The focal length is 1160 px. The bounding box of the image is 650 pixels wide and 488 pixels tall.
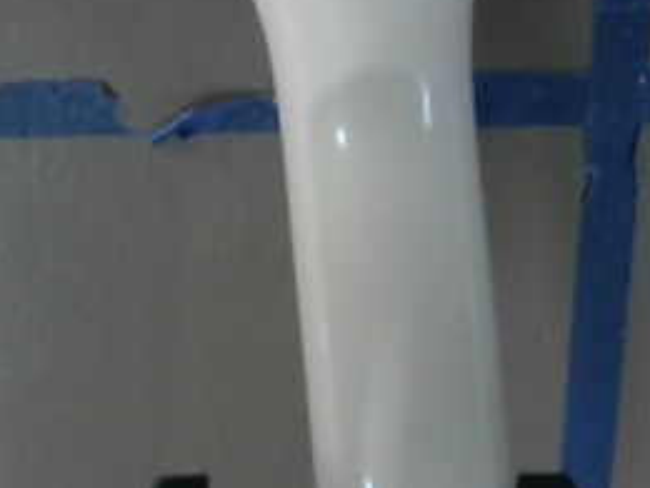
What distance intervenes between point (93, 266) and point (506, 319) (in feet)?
0.24

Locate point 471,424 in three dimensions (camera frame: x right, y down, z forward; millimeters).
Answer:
(17, 21, 143)

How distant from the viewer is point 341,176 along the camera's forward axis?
0.448ft

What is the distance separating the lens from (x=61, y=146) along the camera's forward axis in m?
0.19

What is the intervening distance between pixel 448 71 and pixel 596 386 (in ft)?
0.32

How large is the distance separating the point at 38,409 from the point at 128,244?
0.04m

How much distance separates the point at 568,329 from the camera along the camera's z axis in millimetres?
212

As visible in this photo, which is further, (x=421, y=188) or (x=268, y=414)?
(x=268, y=414)

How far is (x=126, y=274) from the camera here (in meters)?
0.20

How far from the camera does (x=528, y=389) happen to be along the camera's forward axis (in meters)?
0.22

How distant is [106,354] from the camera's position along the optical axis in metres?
0.21

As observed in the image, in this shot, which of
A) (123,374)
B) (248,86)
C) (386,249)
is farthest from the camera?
(123,374)

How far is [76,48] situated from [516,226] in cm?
8.1

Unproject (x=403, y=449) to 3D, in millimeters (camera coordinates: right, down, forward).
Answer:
(9, 24, 140)

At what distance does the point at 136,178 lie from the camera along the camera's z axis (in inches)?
7.70

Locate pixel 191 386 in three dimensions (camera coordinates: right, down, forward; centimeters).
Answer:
(-2.4, 2.6, 21.3)

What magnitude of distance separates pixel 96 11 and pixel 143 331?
5.9cm

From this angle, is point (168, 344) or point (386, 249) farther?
point (168, 344)

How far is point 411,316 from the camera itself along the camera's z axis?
0.456 feet

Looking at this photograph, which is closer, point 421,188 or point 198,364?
point 421,188

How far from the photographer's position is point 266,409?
8.50 inches

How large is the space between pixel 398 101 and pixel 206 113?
0.204 ft

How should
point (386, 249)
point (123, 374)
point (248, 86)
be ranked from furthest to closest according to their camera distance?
point (123, 374), point (248, 86), point (386, 249)
